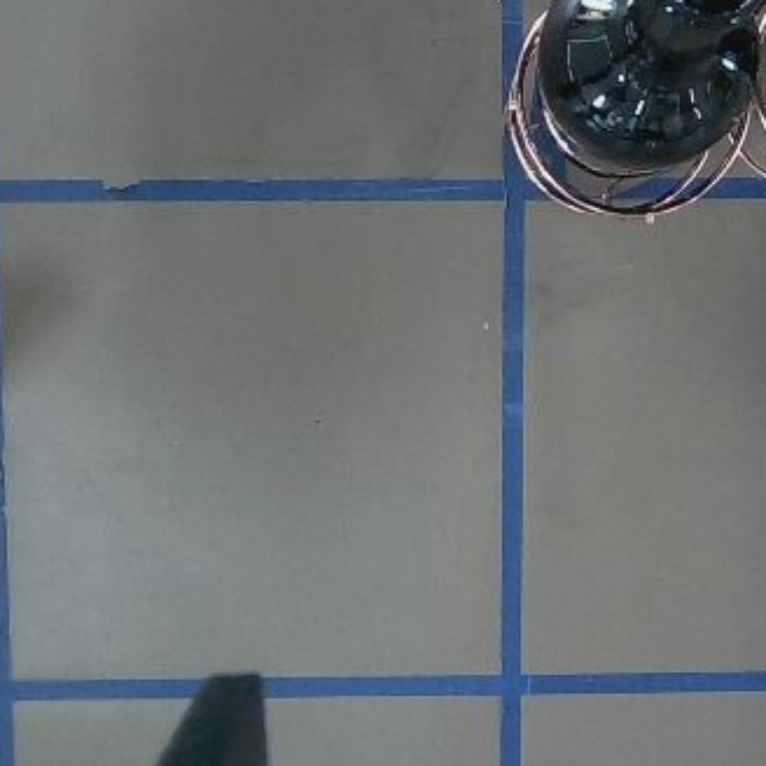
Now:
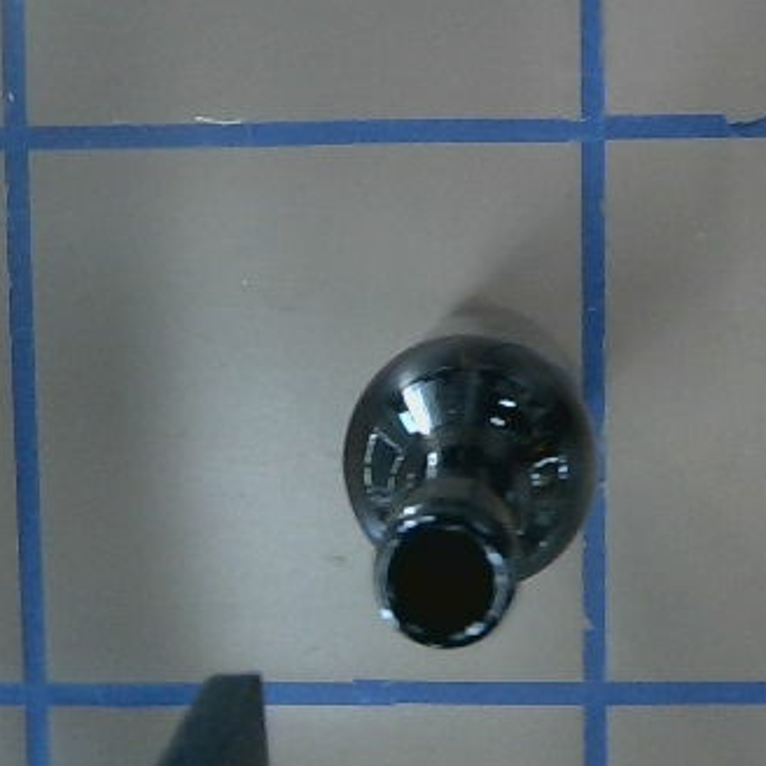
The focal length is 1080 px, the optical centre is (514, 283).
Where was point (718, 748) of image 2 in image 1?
[112, 738]
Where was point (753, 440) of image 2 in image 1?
[135, 466]
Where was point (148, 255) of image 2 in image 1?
out of view
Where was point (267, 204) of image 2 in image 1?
out of view
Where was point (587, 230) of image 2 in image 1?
out of view
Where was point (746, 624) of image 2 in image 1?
[133, 629]
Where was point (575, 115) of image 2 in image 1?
out of view
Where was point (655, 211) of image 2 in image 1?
[42, 264]
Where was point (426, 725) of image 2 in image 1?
out of view
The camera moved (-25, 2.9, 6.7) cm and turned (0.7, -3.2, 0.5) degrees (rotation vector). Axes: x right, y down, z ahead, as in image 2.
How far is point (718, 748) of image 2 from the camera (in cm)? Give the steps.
In image 1: (112, 738)
Lens distortion: small
Without the rotation = (112, 738) rotated by (-0.7, 3.2, -0.5) degrees = (181, 748)
Shift in x = 181 − 718 = -537 px
Pixels from centre = 181 − 514 = -333 px
Depth = (focal length × move right − pixels from centre × move ahead) ÷ shift = (1080 × (-25) − (-333) × 6.7) ÷ (-537) = (-27000 − (-2231.1)) ÷ (-537) = -24768.9 ÷ (-537) = 46.1 cm
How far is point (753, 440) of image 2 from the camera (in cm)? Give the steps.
In image 1: (135, 466)
Lens distortion: small
Without the rotation = (135, 466) rotated by (-0.7, 3.2, -0.5) degrees = (202, 479)
Shift in x = 202 − 753 = -551 px
Pixels from centre = 202 − 514 = -312 px
Depth = (focal length × move right − pixels from centre × move ahead) ÷ shift = (1080 × (-25) − (-312) × 6.7) ÷ (-551) = (-27000 − (-2090.4)) ÷ (-551) = -24909.6 ÷ (-551) = 45.2 cm
